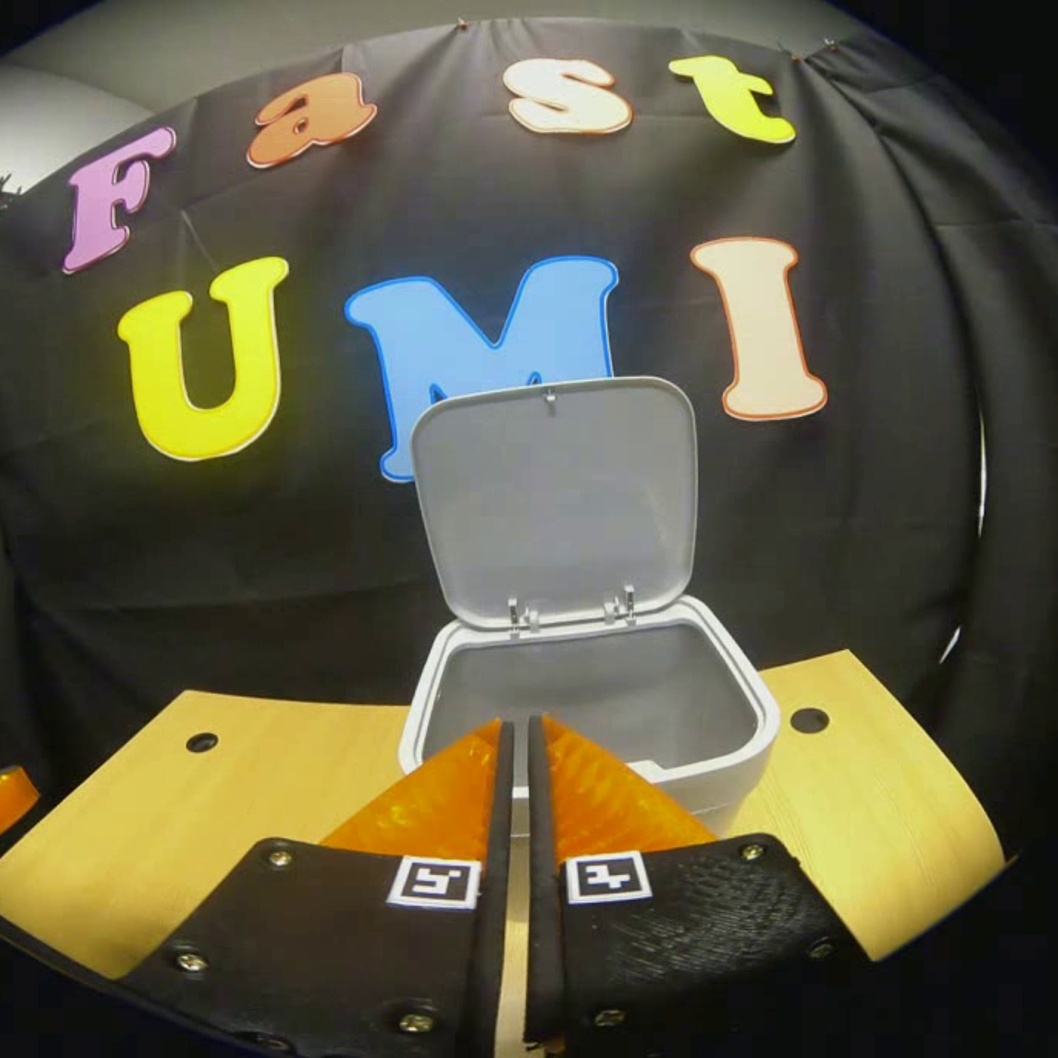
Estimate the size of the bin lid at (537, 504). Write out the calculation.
Physical size ≈ 20.7 cm
Edges: (423, 515), (695, 490)
Size in the image = √((695 - 423)² + (515 - 490)²) = 273 px
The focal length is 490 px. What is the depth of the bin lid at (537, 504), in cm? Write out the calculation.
Depth = focal length × physical size / size in the image = 490 × 20.7 / 273 = 37.2 cm
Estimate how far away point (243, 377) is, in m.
0.554
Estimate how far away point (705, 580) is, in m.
0.680
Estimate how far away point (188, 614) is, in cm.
65.9
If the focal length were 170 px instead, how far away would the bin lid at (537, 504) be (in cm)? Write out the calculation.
Depth = focal length × physical size / size in the image = 170 × 20.7 / 273 = 12.9 cm
